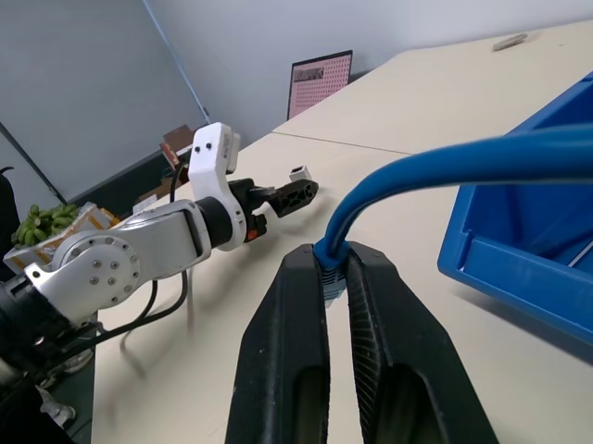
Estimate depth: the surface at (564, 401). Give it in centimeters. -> Around 16.1 cm.
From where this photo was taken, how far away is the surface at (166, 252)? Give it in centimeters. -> 29.4 cm.
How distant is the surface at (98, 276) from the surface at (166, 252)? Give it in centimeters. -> It comes to 5.4 cm.
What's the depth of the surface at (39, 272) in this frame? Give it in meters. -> 0.244 m, roughly.
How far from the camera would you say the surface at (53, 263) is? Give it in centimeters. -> I'd estimate 25.0 cm.
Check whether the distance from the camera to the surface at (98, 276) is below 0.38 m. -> yes
